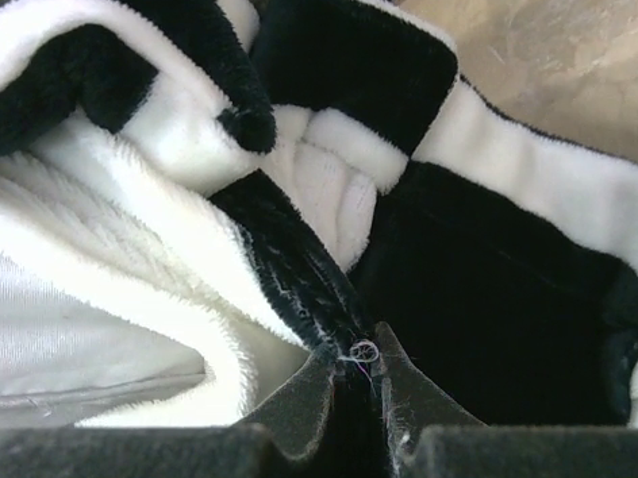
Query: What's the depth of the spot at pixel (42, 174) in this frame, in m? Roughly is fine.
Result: about 0.13 m
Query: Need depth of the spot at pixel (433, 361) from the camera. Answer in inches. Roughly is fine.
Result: about 7 in
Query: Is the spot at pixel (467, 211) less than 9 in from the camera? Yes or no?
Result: yes
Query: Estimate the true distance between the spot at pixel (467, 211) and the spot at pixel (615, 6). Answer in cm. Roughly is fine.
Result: about 12 cm
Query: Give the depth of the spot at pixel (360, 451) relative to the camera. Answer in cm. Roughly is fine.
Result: about 10 cm
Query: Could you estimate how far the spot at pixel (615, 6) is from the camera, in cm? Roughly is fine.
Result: about 21 cm
